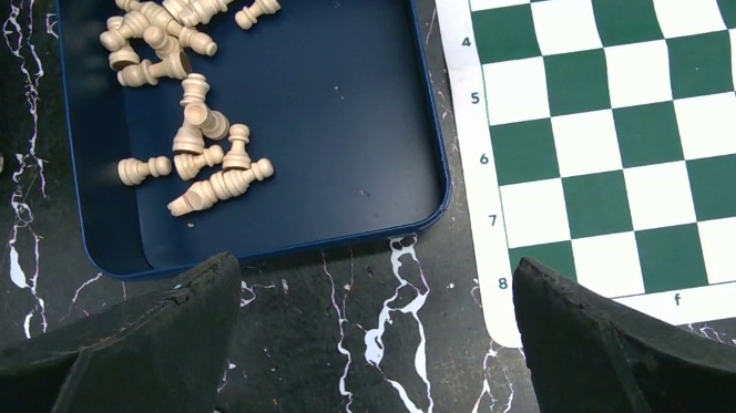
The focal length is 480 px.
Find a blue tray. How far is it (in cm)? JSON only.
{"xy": [317, 76], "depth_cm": 29.5}
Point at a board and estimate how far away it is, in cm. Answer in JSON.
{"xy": [654, 63], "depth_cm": 28.6}
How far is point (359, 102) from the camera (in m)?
0.292
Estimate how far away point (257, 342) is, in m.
0.283
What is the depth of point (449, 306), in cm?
28.0
